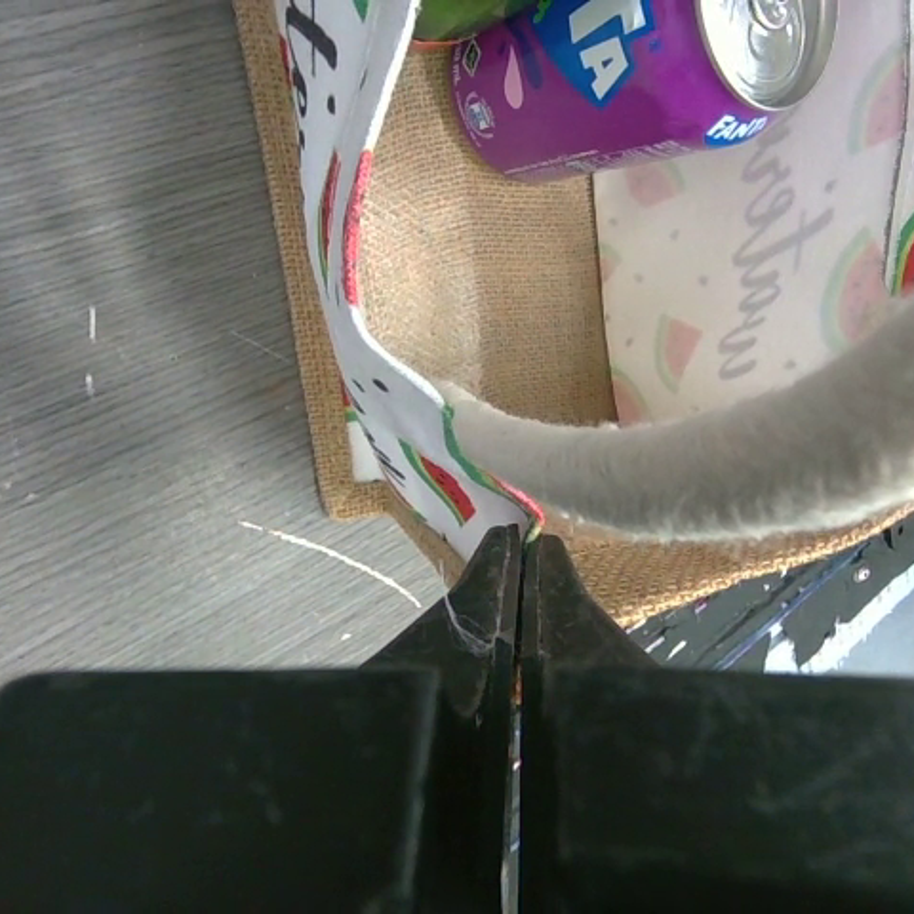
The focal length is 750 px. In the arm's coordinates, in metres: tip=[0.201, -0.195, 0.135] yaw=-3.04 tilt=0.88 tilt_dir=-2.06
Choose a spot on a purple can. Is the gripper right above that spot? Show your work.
Purple can: pixel (579, 86)
Where the gripper would land: (307, 449)
Error right in the picture ≈ 0.056 m
Error up in the picture ≈ 0.109 m
Picture right, in the arm's axes = (cos(yaw), sin(yaw)) = (cos(-3.04), sin(-3.04)) = (-0.995, -0.101)
Picture up, in the arm's axes = (-sin(yaw), cos(yaw)) = (0.101, -0.995)
Move = error right · picture right + error up · picture up = 0.056 · (-0.995, -0.101) + 0.109 · (0.101, -0.995) = (-0.045, -0.114) m
Target = tip + move = (0.201, -0.195) + (-0.045, -0.114) = (0.156, -0.309) m
Distance to move = √((-0.045)² + (-0.114)²) = 0.123 m
Lined up (within 0.02 m)? 0.123 ≥ 0.02, so no
